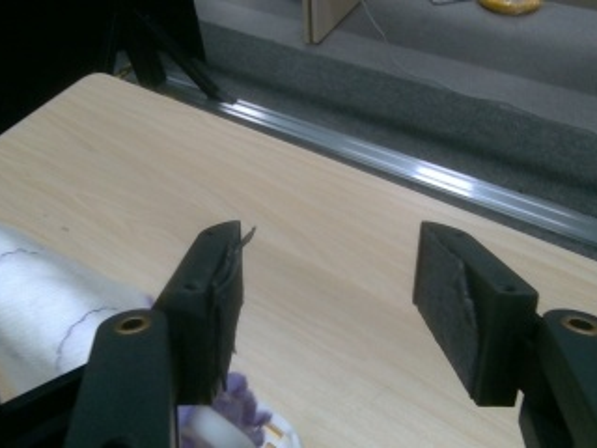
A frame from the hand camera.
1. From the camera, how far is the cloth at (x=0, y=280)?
0.132 m.
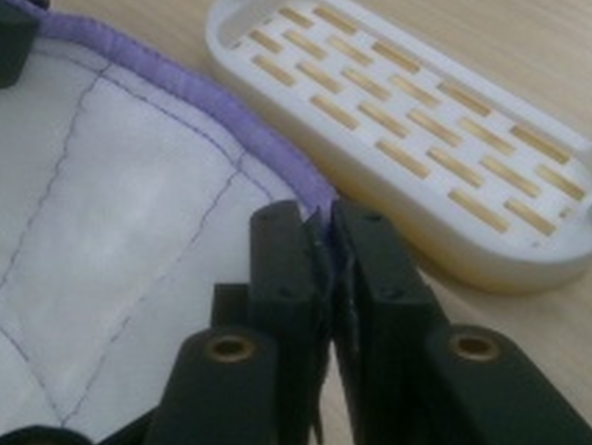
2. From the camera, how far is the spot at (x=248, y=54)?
0.239 m.
